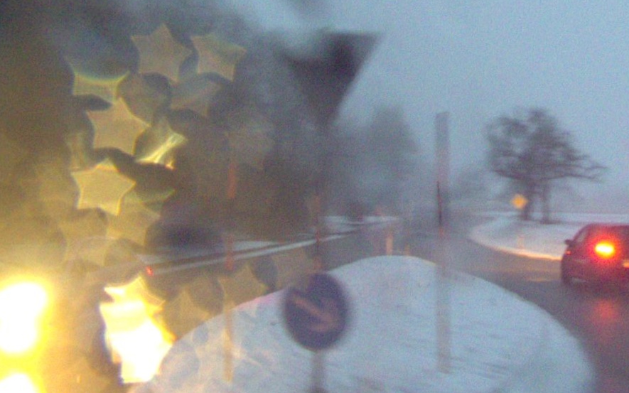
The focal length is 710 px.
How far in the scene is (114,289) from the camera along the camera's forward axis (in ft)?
34.7

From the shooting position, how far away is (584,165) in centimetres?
5630

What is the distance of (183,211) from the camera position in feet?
135

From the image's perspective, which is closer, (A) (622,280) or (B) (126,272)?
(B) (126,272)

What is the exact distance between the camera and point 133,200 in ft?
107

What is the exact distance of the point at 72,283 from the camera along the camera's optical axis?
31.5 feet

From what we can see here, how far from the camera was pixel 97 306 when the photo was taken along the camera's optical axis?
10.1m

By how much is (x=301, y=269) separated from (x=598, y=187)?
54.5 meters

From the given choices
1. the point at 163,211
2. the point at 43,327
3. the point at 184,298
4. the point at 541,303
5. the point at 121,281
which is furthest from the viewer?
the point at 163,211

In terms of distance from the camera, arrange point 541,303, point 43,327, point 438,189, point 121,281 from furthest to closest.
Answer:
1. point 541,303
2. point 121,281
3. point 43,327
4. point 438,189

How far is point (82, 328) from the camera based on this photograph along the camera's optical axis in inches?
386

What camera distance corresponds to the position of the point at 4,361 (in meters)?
8.72

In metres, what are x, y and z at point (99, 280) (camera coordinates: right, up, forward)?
(-2.88, -1.12, 10.32)

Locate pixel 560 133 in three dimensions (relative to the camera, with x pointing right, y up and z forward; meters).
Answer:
(17.60, 4.42, 48.97)

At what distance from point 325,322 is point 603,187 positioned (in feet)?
166

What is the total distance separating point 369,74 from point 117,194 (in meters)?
29.5

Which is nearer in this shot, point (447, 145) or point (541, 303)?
point (447, 145)

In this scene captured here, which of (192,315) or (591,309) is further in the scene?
(192,315)

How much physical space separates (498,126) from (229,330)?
42712 mm

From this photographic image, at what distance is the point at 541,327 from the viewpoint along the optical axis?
8972 millimetres

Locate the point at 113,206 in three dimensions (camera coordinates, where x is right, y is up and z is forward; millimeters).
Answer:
(-8785, -465, 33686)

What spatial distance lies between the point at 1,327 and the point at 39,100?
25.3m

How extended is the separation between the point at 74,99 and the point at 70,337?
75.7 feet
